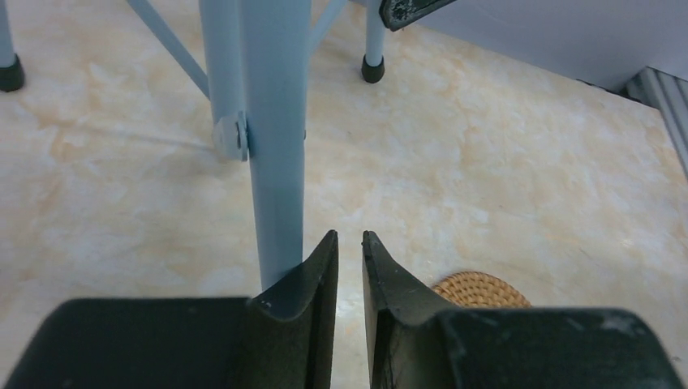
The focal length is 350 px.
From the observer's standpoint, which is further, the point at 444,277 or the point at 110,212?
the point at 444,277

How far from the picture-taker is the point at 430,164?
28.0 centimetres

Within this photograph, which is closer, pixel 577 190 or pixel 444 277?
pixel 444 277

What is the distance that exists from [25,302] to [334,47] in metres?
0.28

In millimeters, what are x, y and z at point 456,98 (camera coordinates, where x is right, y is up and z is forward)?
(99, 89, 325)

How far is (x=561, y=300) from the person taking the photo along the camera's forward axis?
0.25m

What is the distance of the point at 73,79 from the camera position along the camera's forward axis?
0.768 feet

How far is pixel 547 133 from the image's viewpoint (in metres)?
0.34

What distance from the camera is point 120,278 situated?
187mm

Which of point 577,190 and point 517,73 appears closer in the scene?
point 577,190

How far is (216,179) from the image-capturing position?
22.7 cm

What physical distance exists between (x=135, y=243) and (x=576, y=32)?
48.6cm

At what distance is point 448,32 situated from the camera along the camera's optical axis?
0.38 m

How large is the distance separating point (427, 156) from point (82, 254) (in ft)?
0.78

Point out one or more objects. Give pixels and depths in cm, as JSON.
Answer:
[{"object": "tripod leg", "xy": [277, 146], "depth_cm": 10.1}]

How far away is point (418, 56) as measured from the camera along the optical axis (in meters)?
0.34

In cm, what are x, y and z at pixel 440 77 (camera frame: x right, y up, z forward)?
(8.6, 11.2, 33.3)

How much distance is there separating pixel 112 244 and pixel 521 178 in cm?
30.1
